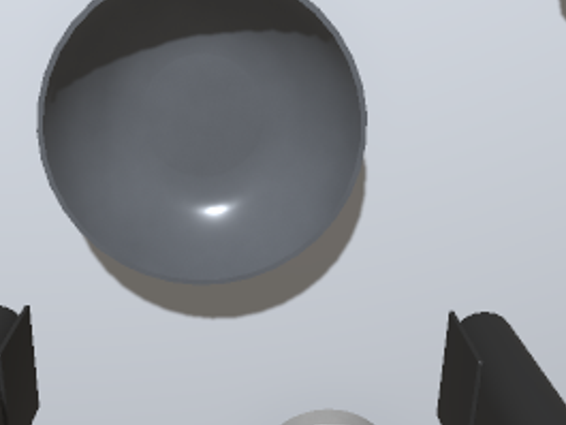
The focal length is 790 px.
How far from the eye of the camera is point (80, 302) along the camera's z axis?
478 millimetres

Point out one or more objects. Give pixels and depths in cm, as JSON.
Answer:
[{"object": "bowl", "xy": [201, 122], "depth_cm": 44.2}]

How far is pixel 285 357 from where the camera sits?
0.504 m

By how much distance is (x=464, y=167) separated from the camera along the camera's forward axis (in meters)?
0.469

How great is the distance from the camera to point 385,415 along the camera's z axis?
0.526m

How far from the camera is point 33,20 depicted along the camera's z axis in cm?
41.9

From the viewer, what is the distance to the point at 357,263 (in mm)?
485
